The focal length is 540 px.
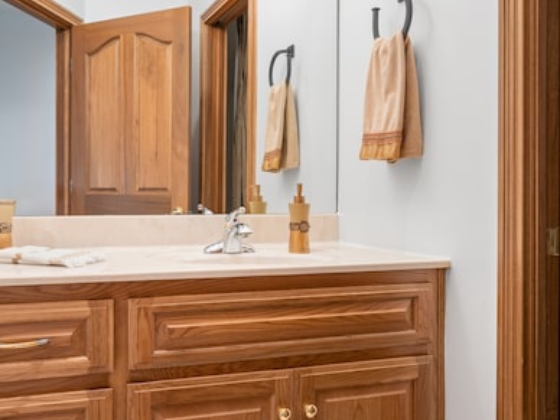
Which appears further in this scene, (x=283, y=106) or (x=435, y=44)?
(x=283, y=106)

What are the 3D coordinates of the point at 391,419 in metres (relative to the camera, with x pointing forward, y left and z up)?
(1.49, -0.29, -0.55)

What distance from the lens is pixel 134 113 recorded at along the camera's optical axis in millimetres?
1782

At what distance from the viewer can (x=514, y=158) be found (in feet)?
4.37

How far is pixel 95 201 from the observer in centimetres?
171

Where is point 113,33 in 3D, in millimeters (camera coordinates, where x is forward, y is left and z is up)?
(1740, 555, 588)

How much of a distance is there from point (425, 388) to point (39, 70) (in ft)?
4.88

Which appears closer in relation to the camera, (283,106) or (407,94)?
(407,94)

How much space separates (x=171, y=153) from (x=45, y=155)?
42cm

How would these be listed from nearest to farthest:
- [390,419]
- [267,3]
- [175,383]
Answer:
1. [175,383]
2. [390,419]
3. [267,3]

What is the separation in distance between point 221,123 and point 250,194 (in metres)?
0.28

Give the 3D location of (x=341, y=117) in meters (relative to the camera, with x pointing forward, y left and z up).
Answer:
(2.04, -0.22, 0.34)

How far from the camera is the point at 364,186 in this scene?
1908 mm

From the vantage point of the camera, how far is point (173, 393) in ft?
4.10

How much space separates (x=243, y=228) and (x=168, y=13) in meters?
0.79

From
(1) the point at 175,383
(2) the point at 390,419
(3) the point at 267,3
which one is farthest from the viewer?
(3) the point at 267,3

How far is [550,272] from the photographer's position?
1351 mm

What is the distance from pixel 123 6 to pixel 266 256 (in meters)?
0.96

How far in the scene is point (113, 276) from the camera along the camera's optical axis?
117cm

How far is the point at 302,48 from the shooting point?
6.57 feet

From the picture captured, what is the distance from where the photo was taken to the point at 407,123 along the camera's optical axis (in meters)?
1.63

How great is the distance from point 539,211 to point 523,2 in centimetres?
48

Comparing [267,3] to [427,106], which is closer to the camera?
[427,106]
